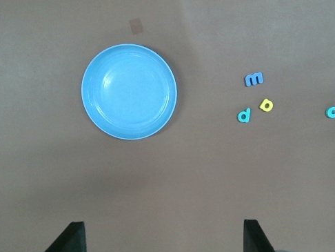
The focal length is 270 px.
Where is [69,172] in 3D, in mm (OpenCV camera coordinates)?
(-222, 105, 619)

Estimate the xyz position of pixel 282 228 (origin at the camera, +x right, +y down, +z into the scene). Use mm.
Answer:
(277, 246, 627)

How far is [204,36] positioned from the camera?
553mm

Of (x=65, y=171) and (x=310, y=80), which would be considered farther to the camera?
(x=65, y=171)

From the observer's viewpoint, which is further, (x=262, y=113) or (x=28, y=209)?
(x=28, y=209)

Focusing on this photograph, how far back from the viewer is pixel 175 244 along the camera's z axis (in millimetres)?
644

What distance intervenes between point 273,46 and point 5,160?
640 mm

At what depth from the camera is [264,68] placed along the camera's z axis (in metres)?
0.561

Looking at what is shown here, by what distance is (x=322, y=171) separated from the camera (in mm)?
598

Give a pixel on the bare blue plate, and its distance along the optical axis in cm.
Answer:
(128,90), 57.3 cm

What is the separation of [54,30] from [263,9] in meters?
0.433

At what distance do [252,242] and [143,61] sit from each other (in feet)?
1.572

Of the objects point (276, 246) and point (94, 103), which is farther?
point (276, 246)

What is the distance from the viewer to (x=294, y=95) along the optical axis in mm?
569

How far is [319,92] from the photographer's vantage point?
565 mm

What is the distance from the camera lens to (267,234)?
63.2 cm

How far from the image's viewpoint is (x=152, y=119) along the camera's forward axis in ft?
1.900

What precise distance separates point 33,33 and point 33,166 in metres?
0.290
